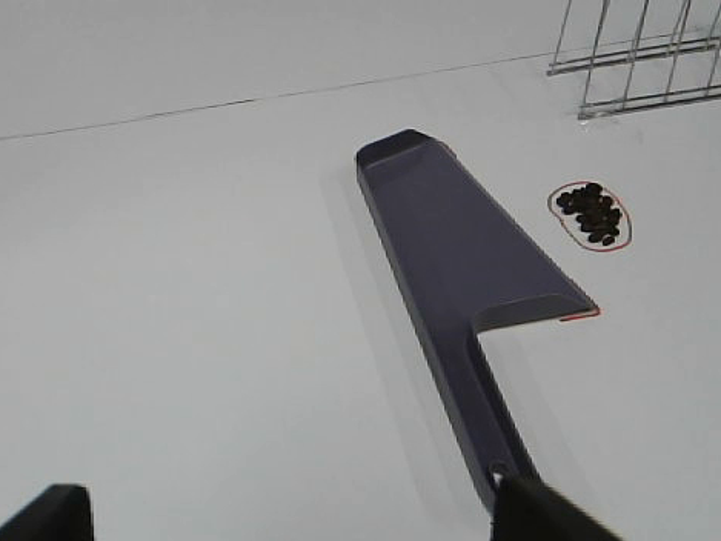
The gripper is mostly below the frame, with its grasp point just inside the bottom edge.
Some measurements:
Q1. Lateral offset direction of the dustpan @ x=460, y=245 relative to the TCP: left or right?
A1. right

Q2. What's the approach distance from the fingertips to the dustpan (centimetres)? Roughly is fine.
A2. 40

